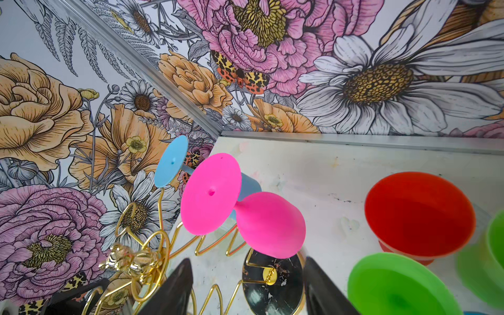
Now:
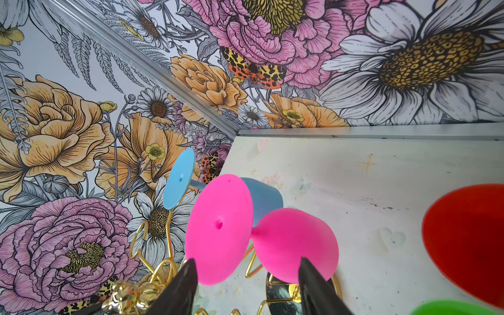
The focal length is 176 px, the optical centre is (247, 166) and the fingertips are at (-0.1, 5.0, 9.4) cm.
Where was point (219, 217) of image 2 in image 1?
[211, 187]
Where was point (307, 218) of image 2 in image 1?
[283, 202]
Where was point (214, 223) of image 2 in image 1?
[207, 191]
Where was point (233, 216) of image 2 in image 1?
[224, 186]
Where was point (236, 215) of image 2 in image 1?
[227, 185]
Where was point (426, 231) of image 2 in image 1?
[368, 211]
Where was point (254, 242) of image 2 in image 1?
[238, 214]
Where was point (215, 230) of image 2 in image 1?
[208, 196]
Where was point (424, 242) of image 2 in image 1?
[367, 219]
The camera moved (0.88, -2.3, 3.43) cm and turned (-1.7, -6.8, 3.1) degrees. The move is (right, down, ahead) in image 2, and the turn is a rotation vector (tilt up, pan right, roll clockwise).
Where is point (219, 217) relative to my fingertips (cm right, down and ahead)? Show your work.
Match in image 1: (211, 187)
Lens distortion: small
Without the rotation = (211, 187) rotated by (1.7, 6.8, -3.1) degrees = (233, 183)
Shift in y = 183 - 217 = -34 px
Pixels from centre = 183 - 166 = 17 px
Depth = (focal length * move down - pixels from centre * move ahead) / shift = (176 * (-2.3) - 17 * 3.43) / (-34) = (-404.8 - 58.31) / (-34) = -463.11 / (-34) = 13.6 cm
Right of the camera: about -2.1 cm
Down from the camera: about 3.7 cm
From the fingertips = (right, down, depth) - fingertips = (-2.1, 3.7, 13.6) - (-0.1, 5.0, 9.4) = (-2.0, -1.3, 4.2) cm
Between the fingers? no
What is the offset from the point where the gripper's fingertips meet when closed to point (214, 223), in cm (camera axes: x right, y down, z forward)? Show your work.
Match in image 1: (207, 191)
Lens distortion: small
Without the rotation = (207, 191) rotated by (1.7, 6.8, -3.1) degrees = (230, 187)
Shift in y = 187 - 223 = -36 px
Pixels from centre = 187 - 166 = 21 px
Depth = (focal length * move down - pixels from centre * move ahead) / shift = (176 * (-2.3) - 21 * 3.43) / (-36) = (-404.8 - 72.03) / (-36) = -476.83 / (-36) = 13.2 cm
Right of the camera: about -2.4 cm
Down from the camera: about 4.0 cm
From the fingertips = (right, down, depth) - fingertips = (-2.4, 4.0, 13.2) - (-0.1, 5.0, 9.4) = (-2.3, -1.0, 3.8) cm
Between the fingers? no
